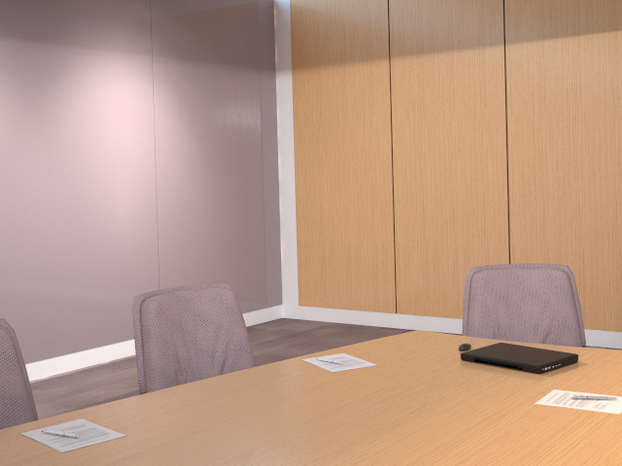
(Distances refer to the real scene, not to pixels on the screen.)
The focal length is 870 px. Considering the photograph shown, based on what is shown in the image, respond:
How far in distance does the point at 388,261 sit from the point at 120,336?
234 centimetres

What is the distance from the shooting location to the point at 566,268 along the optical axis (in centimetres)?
384

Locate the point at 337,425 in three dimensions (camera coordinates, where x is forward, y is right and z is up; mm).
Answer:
(2257, 69, -492)

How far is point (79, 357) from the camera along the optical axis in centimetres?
654

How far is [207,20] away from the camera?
24.5 ft

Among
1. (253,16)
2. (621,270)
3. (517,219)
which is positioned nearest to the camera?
(621,270)

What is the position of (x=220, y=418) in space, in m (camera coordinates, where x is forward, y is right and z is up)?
(2.37, -0.24, -0.49)

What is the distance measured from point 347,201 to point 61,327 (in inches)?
108

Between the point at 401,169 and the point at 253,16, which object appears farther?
the point at 253,16

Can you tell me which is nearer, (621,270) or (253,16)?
(621,270)

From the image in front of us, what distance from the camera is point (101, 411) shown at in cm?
249

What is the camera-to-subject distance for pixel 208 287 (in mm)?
3604

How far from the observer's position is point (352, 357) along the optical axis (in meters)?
3.04

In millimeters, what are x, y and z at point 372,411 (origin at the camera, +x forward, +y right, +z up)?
(2366, 168, -481)

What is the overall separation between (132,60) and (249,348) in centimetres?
391

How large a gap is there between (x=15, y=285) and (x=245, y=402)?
4004 mm

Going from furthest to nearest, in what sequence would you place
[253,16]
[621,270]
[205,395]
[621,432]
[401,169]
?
[253,16] > [401,169] > [621,270] > [205,395] > [621,432]

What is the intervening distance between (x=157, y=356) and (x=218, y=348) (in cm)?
30

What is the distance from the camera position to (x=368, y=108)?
7626 mm

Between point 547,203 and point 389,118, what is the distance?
161 cm

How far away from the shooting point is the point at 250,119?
796 centimetres

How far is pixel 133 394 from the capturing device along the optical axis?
5722mm
